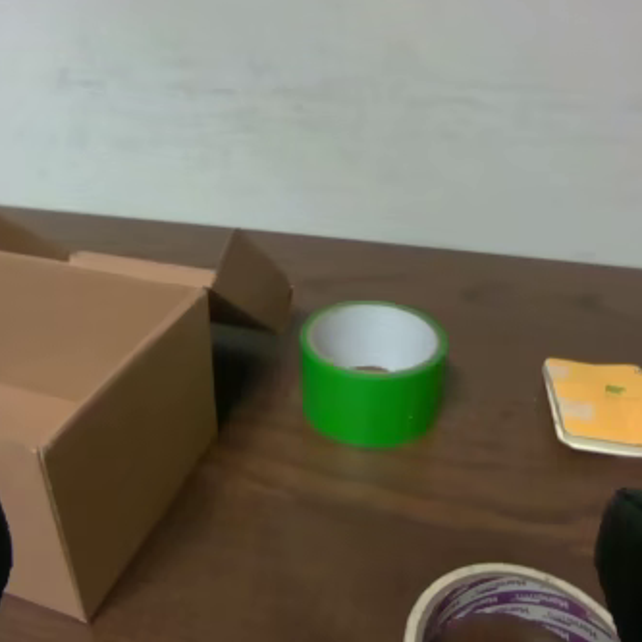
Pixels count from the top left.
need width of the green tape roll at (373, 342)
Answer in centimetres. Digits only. 8.1
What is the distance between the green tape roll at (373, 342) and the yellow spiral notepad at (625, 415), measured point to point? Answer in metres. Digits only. 0.157
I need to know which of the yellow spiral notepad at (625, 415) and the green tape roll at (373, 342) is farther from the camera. green tape roll
